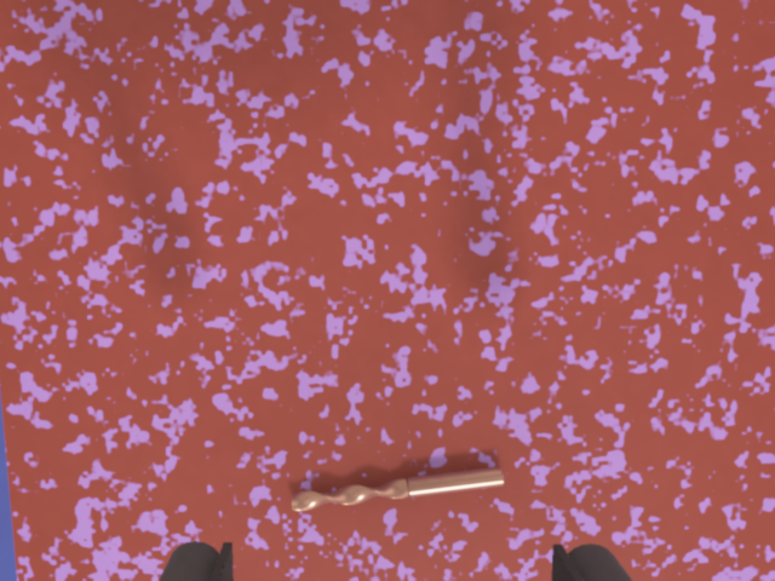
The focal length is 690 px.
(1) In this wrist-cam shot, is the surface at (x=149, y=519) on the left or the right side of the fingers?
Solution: left
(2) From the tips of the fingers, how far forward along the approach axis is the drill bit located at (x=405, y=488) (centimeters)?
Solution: 5.2 cm
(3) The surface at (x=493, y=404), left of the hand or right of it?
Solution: right
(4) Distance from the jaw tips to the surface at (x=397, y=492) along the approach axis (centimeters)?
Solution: 5.1 cm
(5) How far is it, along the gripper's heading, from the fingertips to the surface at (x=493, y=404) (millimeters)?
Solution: 56 mm
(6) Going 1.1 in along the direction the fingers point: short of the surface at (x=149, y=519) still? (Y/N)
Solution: Y
